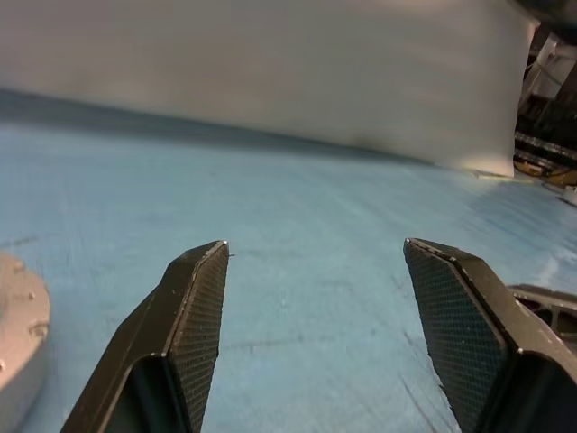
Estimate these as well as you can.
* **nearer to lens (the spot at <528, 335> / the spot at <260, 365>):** the spot at <528, 335>
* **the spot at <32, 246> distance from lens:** 20.0 cm
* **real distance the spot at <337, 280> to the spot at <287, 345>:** 9.3 cm
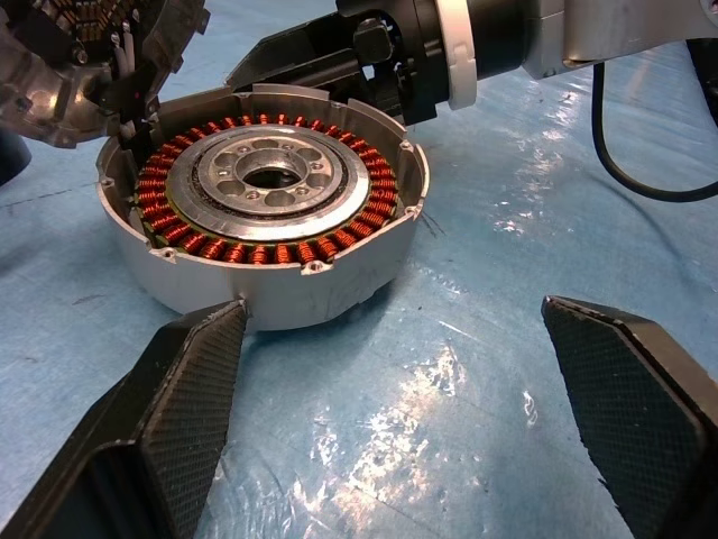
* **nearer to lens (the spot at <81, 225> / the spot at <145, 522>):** the spot at <145, 522>
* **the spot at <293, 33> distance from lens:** 16.4 cm
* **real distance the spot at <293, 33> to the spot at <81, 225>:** 10.2 cm
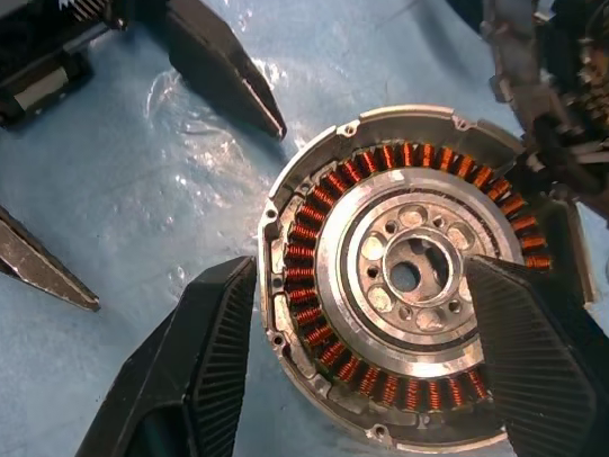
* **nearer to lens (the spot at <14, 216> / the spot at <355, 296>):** the spot at <355, 296>
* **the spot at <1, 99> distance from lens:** 13.9 cm
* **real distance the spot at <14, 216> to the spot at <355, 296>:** 11.7 cm
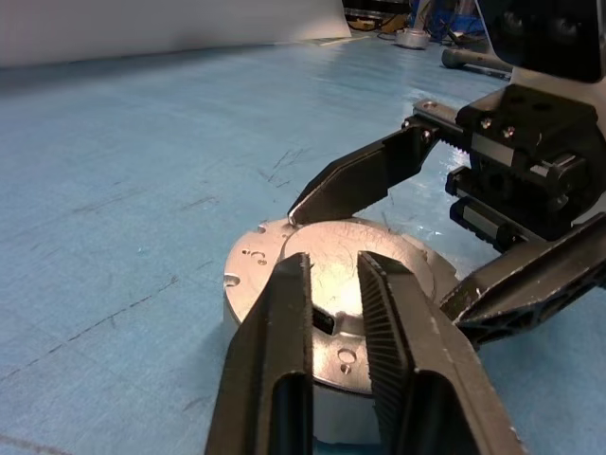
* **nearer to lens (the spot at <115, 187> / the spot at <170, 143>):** the spot at <115, 187>
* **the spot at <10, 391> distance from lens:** 12.1 cm
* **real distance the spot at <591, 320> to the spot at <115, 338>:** 23.2 cm
